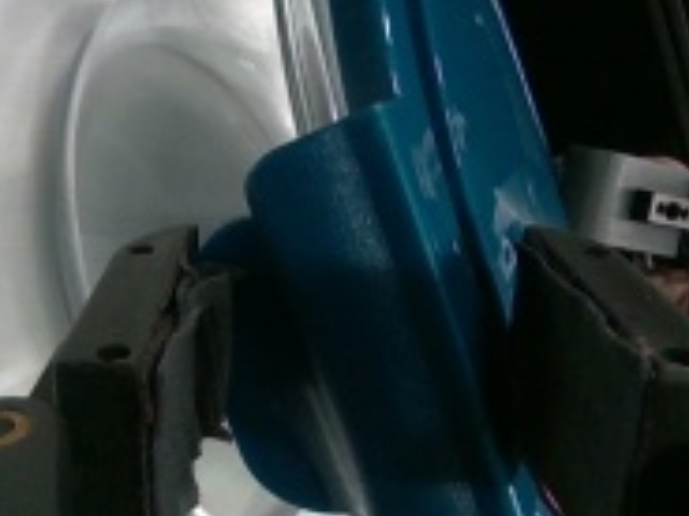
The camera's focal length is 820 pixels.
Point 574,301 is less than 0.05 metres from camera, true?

No.

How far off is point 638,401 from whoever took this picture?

0.071 metres.

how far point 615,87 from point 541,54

0.108 metres.

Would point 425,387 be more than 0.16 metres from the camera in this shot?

No.

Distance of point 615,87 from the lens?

1.096 metres.

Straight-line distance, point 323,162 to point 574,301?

0.030 metres.

